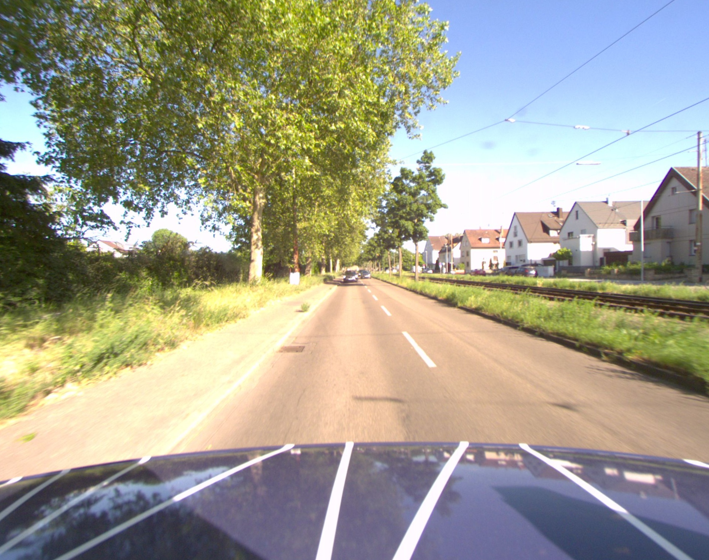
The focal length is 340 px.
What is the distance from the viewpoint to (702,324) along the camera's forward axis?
10450mm

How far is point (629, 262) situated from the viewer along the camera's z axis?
120 feet

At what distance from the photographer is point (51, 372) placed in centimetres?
388

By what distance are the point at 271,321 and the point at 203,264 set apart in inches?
575

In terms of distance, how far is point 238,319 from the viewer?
9528 mm

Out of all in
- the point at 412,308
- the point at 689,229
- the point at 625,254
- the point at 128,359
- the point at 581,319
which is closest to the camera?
the point at 128,359

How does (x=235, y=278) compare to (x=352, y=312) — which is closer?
(x=352, y=312)

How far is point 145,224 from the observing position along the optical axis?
17.5 m

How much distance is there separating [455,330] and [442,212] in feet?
67.9

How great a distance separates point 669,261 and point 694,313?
90.1ft

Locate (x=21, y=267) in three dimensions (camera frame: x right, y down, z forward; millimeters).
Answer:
(-9870, -359, 9858)

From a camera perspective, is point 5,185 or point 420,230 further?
point 420,230

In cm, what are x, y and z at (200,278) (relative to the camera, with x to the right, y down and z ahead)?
(-1003, -12, 2171)

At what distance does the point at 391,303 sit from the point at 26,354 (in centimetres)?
1522

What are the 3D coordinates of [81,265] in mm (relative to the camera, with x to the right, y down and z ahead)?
(-10237, -530, 12518)

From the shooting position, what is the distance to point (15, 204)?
9.11 meters

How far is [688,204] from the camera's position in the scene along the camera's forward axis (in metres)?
31.1

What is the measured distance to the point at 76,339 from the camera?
21.4ft

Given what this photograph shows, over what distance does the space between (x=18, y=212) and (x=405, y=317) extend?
12.6 metres

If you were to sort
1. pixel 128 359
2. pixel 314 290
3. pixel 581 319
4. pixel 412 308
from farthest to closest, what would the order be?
pixel 314 290 → pixel 412 308 → pixel 581 319 → pixel 128 359

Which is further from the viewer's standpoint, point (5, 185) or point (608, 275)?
point (608, 275)

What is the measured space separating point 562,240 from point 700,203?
25669mm

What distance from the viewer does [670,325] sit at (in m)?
9.86
